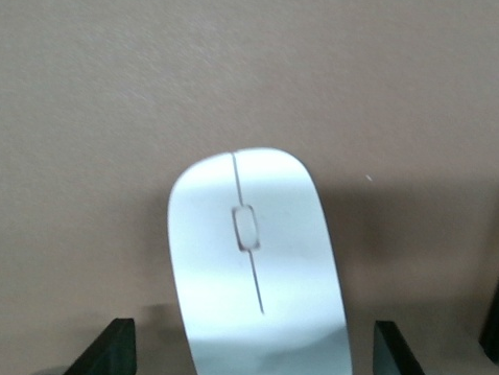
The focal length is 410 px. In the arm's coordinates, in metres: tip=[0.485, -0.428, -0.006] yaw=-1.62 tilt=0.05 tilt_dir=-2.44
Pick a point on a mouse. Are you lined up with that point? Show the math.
Mouse: at (258, 278)
Going straight down, the gripper lands at: (255, 329)
Error right in the image ≈ 0.003 m
Error up in the image ≈ 0.027 m
Image right, in the arm's axes = (cos(yaw), sin(yaw)) = (cos(-1.62), sin(-1.62)) = (-0.049, -0.999)
Image up, in the arm's axes = (-sin(yaw), cos(yaw)) = (0.999, -0.049)
Move = error right × image right + error up × image up = 0.003 × (-0.049, -0.999) + 0.027 × (0.999, -0.049) = (0.027, -0.004) m
Target = tip + move = (0.485, -0.428) + (0.027, -0.004) = (0.512, -0.432) m
Length of the move = √(0.027² + (-0.004)²) = 0.027 m
Lined up (within 0.02 m)? 0.027 ≥ 0.02, so no
